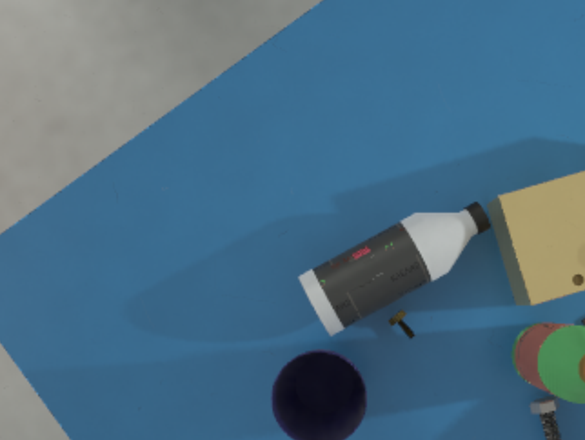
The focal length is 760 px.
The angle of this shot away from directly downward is 8°.
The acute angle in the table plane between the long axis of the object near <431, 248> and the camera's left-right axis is 28°.
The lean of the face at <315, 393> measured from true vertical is 90°.
